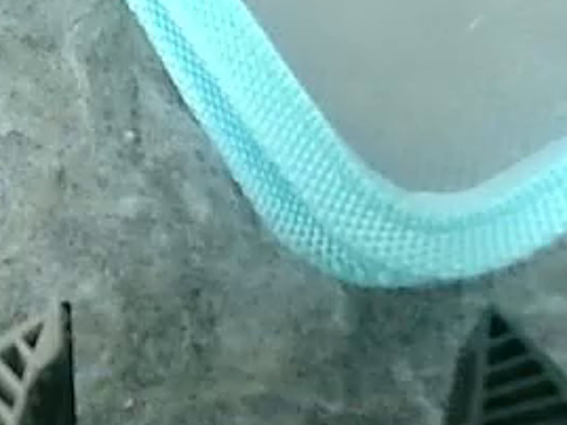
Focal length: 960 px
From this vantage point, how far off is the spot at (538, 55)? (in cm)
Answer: Approx. 13.7 centimetres
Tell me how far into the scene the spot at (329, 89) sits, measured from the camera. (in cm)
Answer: Approx. 13.2 centimetres
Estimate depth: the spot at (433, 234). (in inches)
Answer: Approx. 5.2 inches
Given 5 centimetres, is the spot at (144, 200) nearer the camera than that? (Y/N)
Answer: N
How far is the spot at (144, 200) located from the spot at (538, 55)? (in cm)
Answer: Approx. 5.8 centimetres
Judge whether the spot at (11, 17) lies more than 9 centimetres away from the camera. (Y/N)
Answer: Y
